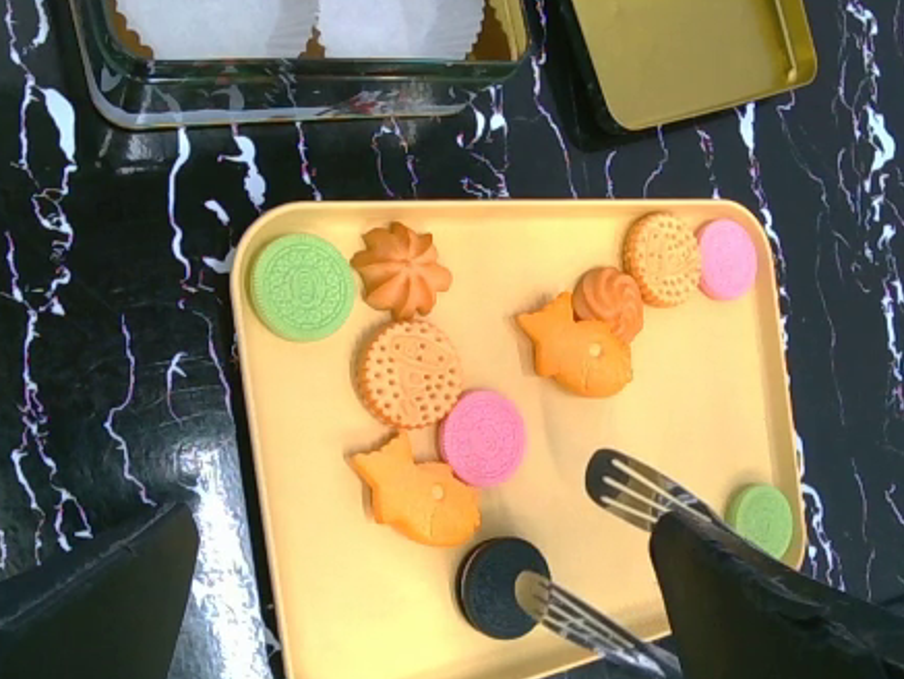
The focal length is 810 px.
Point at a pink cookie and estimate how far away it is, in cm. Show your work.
Position in the image: (480, 437)
Edge pixels: (481, 390), (481, 485)
Size in the image = 485 - 390 = 95 px
Physical size ≈ 4.3 cm
Distance = focal length × physical size / size in the image = 810 × 4.3 / 95 = 36.7 cm
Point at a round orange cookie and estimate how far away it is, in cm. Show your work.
Position in the image: (412, 379)
Edge pixels: (410, 321), (410, 427)
Size in the image = 427 - 321 = 106 px
Physical size ≈ 4.5 cm
Distance = focal length × physical size / size in the image = 810 × 4.5 / 106 = 34.4 cm
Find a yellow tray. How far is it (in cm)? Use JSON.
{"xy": [383, 655], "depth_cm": 34.8}
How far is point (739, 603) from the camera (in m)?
0.111
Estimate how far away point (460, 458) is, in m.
0.361
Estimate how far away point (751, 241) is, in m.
0.453
